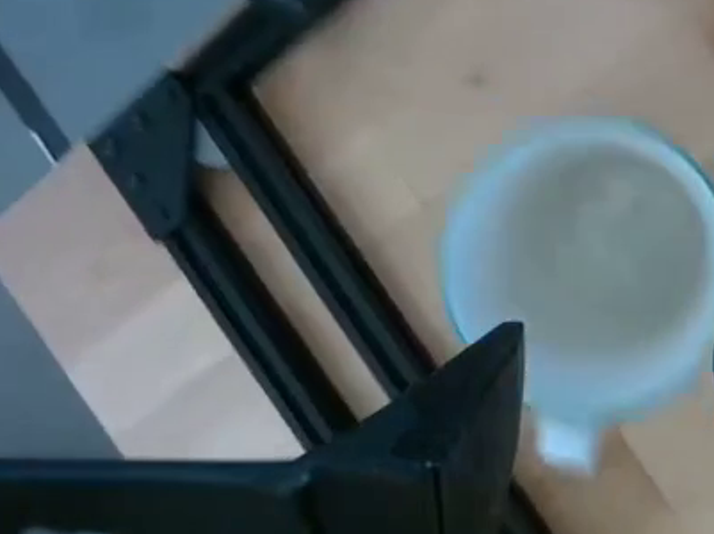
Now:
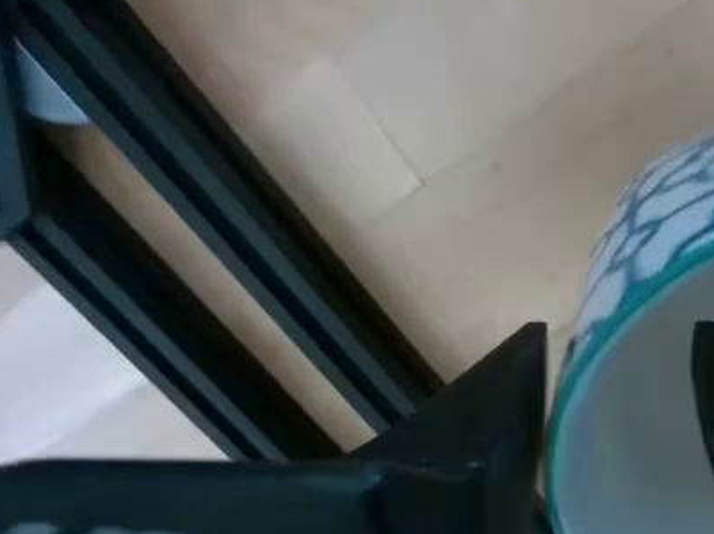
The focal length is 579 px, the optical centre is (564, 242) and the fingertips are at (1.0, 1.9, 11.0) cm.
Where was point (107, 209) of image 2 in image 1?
[225, 224]
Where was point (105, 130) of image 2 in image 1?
[238, 172]
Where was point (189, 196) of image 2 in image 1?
[279, 211]
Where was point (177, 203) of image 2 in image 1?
[270, 213]
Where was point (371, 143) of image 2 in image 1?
[391, 180]
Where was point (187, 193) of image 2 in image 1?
[278, 209]
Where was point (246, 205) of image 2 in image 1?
[312, 218]
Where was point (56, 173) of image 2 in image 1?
[199, 199]
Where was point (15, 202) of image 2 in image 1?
[175, 212]
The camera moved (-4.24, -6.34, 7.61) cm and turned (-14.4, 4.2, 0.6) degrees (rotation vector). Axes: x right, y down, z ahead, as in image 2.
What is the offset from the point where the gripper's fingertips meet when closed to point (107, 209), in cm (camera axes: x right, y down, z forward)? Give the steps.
In image 1: (225, 224)
Lens distortion: small
With the camera's turn undone = (225, 224) rotated by (14.4, -4.2, -0.6) degrees = (149, 73)
Parallax in y = 73 - 209 = -136 px
Pixels from centre = 73 - 242 = -169 px
Depth = (focal length * move down - pixels from centre * move ahead) / parallax = (579 * (-6.34) - (-169) * 7.61) / (-136) = (-3670.86 - (-1286.09)) / (-136) = -2384.77 / (-136) = 17.5 cm
Right of the camera ≈ -14.0 cm
Down from the camera ≈ -1.0 cm
From the fingertips = (right, down, depth) - fingertips = (-14.0, -1.0, 17.5) - (1.0, 1.9, 11.0) = (-15.0, -2.9, 6.5) cm
Between the fingers? no
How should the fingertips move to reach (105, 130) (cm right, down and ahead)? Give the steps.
In image 1: (238, 172)
Lens distortion: small
With the camera's turn undone = (238, 172) rotated by (14.4, -4.2, -0.6) degrees = (153, 13)
Parallax in y = 13 - 130 = -117 px
Pixels from centre = 13 - 242 = -229 px
Depth = (focal length * move down - pixels from centre * move ahead) / parallax = (579 * (-6.34) - (-229) * 7.61) / (-117) = (-3670.86 - (-1742.69)) / (-117) = -1928.17 / (-117) = 16.5 cm
Right of the camera ≈ -13.3 cm
Down from the camera ≈ -3.2 cm
From the fingertips = (right, down, depth) - fingertips = (-13.3, -3.2, 16.5) - (1.0, 1.9, 11.0) = (-14.3, -5.1, 5.5) cm
Between the fingers? no
